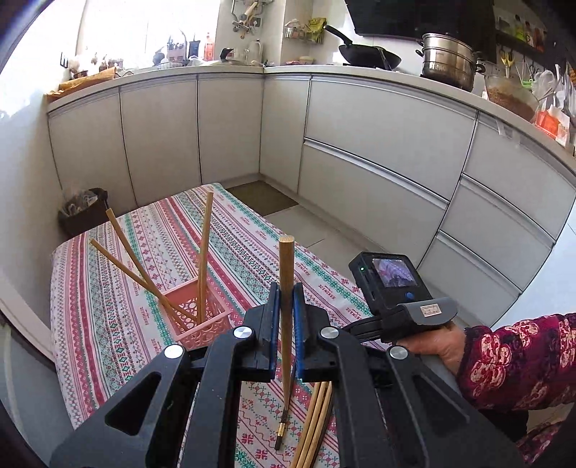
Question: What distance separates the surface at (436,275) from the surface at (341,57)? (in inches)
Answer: 57.6 inches.

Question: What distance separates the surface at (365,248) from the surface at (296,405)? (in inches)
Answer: 33.7 inches.

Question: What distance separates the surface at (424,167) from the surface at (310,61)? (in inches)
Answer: 50.8 inches.

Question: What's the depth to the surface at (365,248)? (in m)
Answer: 0.997 meters.

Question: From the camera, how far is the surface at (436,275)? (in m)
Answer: 0.710 meters.

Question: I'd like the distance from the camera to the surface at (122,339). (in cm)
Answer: 26.4 centimeters.

